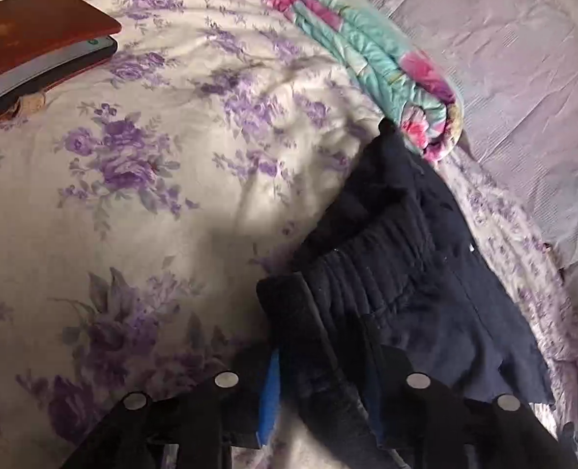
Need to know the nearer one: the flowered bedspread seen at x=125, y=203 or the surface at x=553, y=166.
That would be the flowered bedspread seen at x=125, y=203.
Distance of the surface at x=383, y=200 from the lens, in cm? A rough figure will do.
20cm from the camera.
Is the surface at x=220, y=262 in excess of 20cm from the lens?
No
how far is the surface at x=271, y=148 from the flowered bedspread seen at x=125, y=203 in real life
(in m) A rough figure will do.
About 0.09m, straight-line.
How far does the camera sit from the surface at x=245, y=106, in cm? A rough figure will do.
That's 17cm.
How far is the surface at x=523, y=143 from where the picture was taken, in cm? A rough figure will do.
Its depth is about 61cm.
